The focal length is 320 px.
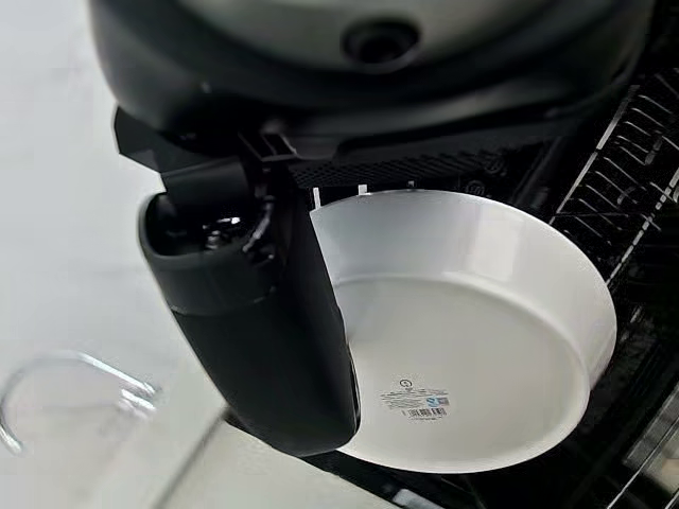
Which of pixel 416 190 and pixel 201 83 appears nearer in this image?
pixel 201 83

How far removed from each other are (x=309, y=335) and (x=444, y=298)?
0.176 ft

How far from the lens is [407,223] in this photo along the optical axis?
0.109 meters

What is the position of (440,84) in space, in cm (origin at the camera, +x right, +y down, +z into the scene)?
(1.5, -2.7, 4.6)

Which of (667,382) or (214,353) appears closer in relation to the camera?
(214,353)

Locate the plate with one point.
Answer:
(477, 360)

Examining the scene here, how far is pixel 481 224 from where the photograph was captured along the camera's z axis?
10.5cm

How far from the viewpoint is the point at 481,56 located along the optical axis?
42 mm

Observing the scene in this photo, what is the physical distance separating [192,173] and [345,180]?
0.037m

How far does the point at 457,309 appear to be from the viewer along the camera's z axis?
11.0 centimetres

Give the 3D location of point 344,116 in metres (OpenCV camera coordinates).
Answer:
(0.001, -0.024, 0.050)

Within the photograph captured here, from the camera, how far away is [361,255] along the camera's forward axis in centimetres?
10.9

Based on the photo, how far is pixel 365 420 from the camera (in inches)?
6.30

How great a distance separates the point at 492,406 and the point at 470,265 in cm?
7.5

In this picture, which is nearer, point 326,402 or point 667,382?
point 326,402

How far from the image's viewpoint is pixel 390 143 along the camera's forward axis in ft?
0.185

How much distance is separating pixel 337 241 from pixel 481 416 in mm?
106

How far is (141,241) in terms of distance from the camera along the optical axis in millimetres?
62
